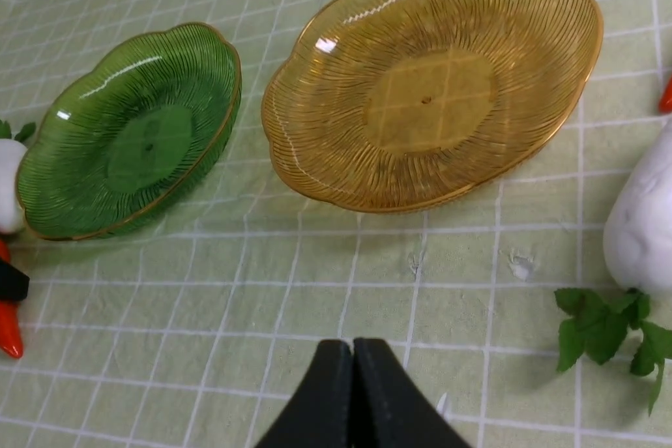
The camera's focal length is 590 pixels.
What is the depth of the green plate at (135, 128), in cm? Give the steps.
Physical span ~ 25.8 cm
Opposite edges: (27, 225), (235, 49)
Span in the image = sqrt((235 - 27)**2 + (225 - 49)**2) = 272 px
Distance = focal length * physical span / span in the image = 590 * 25.8 / 272 = 56.0 cm
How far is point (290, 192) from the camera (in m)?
0.474
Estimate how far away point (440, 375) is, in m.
0.351
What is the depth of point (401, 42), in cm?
50.1
